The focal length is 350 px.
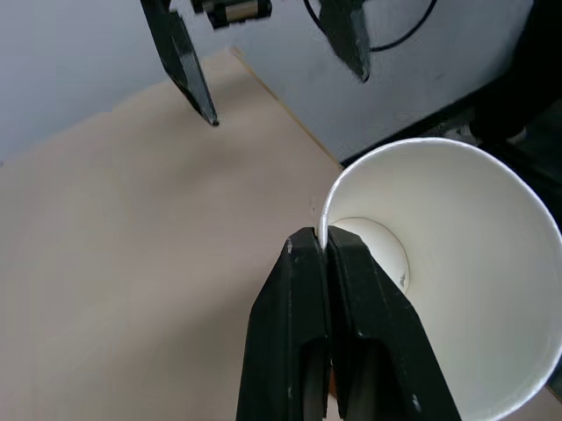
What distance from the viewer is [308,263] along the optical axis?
0.235 ft

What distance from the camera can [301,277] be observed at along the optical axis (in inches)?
2.68

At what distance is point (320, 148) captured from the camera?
41.2 cm

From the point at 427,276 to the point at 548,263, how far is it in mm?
58

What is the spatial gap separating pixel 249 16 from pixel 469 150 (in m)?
0.163

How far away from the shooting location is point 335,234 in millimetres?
85

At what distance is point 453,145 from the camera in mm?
90

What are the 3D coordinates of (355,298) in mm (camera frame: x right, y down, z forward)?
(14, 16, 64)

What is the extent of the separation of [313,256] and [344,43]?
129mm

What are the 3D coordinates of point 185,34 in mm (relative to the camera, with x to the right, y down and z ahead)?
(-41, -77, 149)

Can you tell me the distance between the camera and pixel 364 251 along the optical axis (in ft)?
0.247

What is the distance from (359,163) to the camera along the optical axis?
0.301 ft

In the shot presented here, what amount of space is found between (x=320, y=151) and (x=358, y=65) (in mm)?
252

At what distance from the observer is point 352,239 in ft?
0.265

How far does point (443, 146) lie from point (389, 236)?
70 millimetres

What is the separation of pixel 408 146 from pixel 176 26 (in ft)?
0.380

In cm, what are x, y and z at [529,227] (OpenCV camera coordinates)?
(6.7, 0.4, 9.3)

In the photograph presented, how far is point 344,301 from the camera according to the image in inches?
2.54
